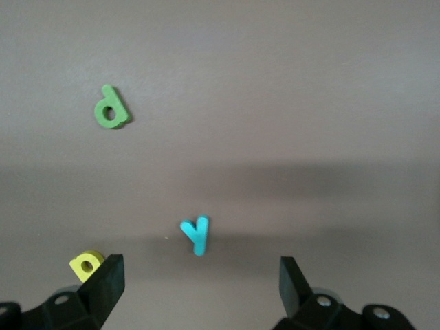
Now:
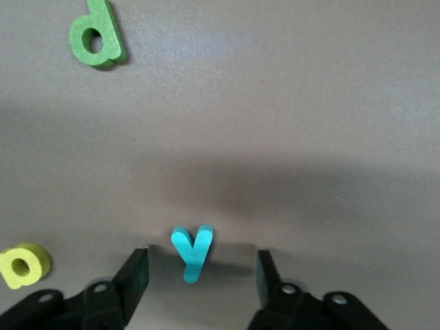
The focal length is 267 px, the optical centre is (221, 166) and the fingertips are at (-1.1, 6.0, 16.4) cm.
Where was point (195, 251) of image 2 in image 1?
[198, 233]
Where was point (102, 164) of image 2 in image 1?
[127, 188]
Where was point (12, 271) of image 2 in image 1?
[82, 270]
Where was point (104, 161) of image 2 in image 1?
[128, 185]
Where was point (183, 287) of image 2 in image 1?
[195, 258]
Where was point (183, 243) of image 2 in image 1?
[189, 229]
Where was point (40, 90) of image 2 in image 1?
[80, 149]
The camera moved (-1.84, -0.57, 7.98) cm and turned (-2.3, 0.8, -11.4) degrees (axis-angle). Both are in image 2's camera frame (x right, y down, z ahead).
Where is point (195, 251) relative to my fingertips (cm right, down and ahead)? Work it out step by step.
Match in image 1: (198, 233)
Lens distortion: small
With the camera's turn undone = (198, 233) rotated by (2.3, -0.8, 11.4) degrees = (183, 216)
Disparity in y = 216 − 251 = -35 px
Pixels from centre = 216 − 166 = 50 px
Depth = (focal length × move down − pixels from centre × move ahead) ÷ disparity = (267 × (-0.57) − 50 × 7.98) ÷ (-35) = (-152.19 − 399) ÷ (-35) = -551.19 ÷ (-35) = 15.7 cm
Right of the camera = (x − centre x) × depth ÷ focal length = (195 − 221) × 15.7 ÷ 267 = -1.5 cm
Down from the camera = (y − centre y) × depth ÷ focal length = (251 − 166) × 15.7 ÷ 267 = 5.0 cm
Offset = (right, down, depth) − fingertips = (-1.5, 5.0, 15.7) − (-1.1, 6.0, 16.4) = (-0.4, -1.0, -0.7) cm
Would closing now pinch that exact spot? maybe
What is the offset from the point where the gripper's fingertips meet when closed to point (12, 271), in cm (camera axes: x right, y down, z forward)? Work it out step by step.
Match in image 1: (82, 270)
Lens distortion: small
With the camera's turn undone = (82, 270) rotated by (2.3, -0.8, 11.4) degrees = (62, 229)
Disparity in x = 62 − 12 = 50 px
Pixels from centre = 62 − 221 = -159 px
Depth = (focal length × move right − pixels from centre × move ahead) ÷ disparity = (267 × (-1.84) − (-159) × 7.98) ÷ 50 = (-491.28 − (-1268.82)) ÷ 50 = 777.54 ÷ 50 = 15.6 cm
Right of the camera ≈ -12.4 cm
Down from the camera ≈ 6.3 cm
Offset = (right, down, depth) − fingertips = (-12.4, 6.3, 15.6) − (-1.1, 6.0, 16.4) = (-11.3, 0.3, -0.8) cm
Would closing now pinch that exact spot? no
